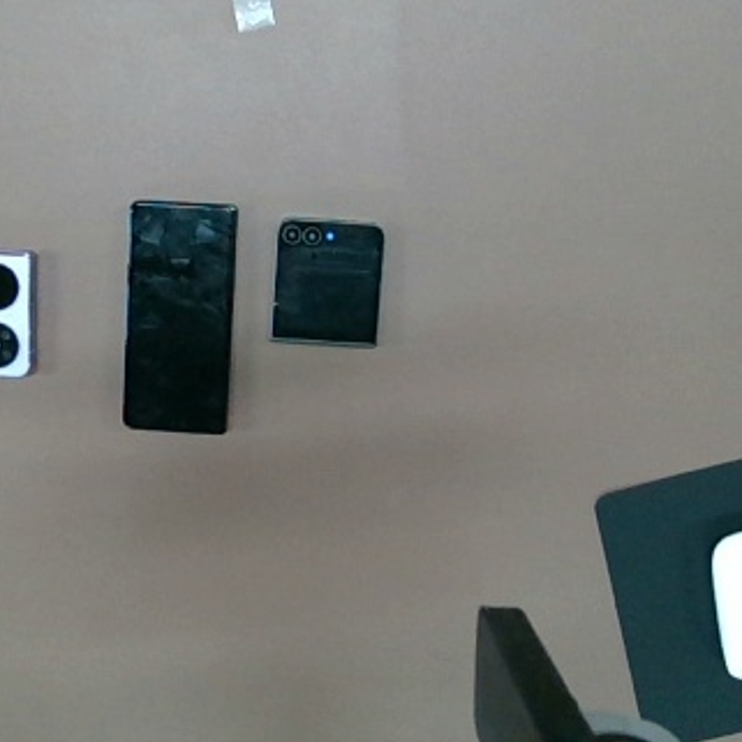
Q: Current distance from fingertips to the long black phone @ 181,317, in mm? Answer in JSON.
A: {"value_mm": 445}
